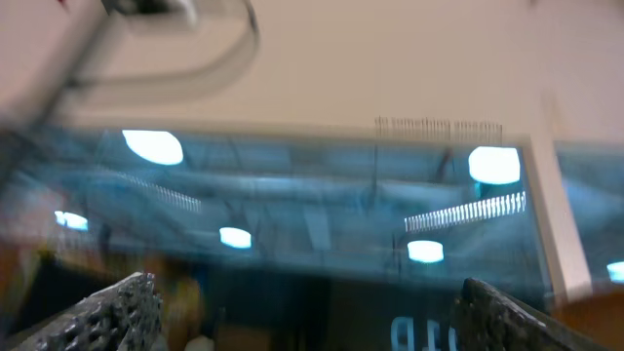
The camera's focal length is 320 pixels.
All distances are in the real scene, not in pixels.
Operator: Any idea how far the spot at (407, 97) is from the spot at (470, 318)?
Robot: 61.7 cm
Operator: Any idea how far the spot at (60, 319) is from the spot at (407, 96)?
Robot: 66.9 cm
Operator: Any idea how far the spot at (68, 316) is from the spot at (86, 303)?
Robot: 0.5 cm
Operator: From the viewpoint of this shot, is the spot at (86, 303) under 10 cm away? Write 1 for yes and 0 for no.
Robot: 1
